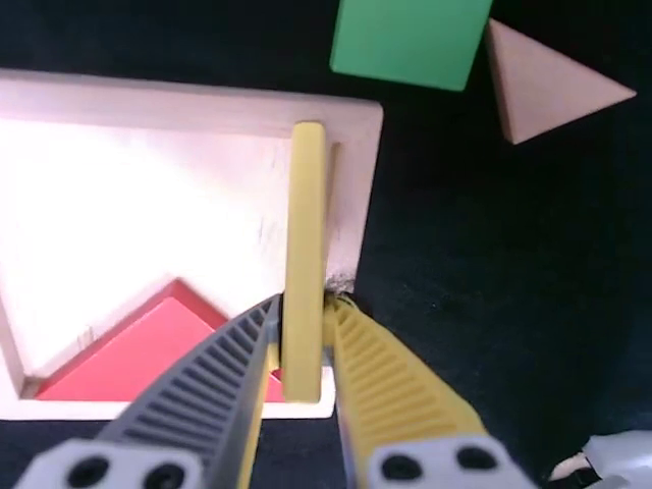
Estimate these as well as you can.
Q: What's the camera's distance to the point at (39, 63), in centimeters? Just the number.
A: 10.8
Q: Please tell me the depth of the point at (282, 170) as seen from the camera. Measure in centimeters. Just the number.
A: 12.8
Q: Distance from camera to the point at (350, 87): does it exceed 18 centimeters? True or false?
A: false
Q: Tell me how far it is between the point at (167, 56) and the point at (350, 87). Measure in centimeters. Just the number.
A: 4.5
